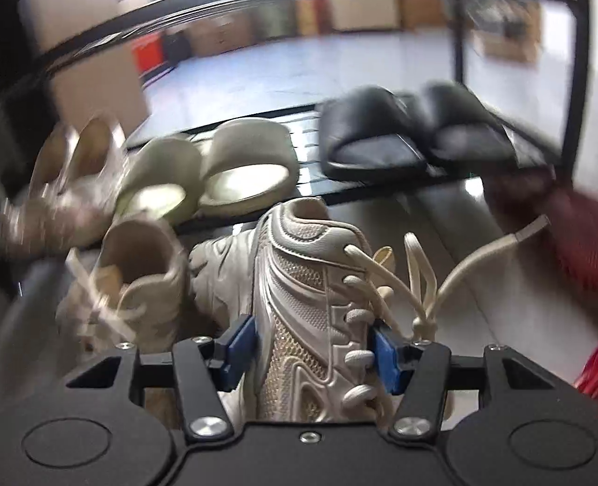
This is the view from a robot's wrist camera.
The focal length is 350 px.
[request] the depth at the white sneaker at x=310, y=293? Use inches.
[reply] That's 5.1 inches.
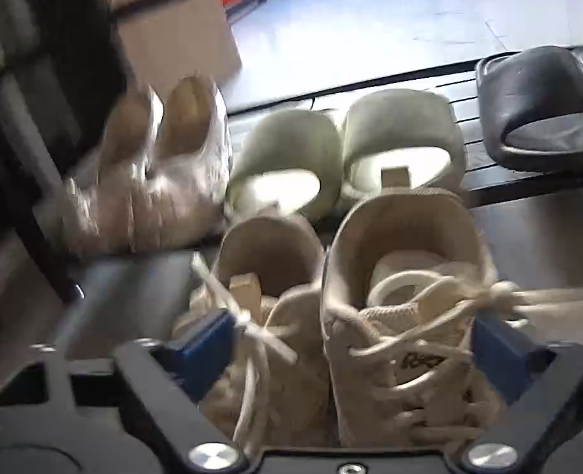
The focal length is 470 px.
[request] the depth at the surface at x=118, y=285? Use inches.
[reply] That's 19.1 inches.
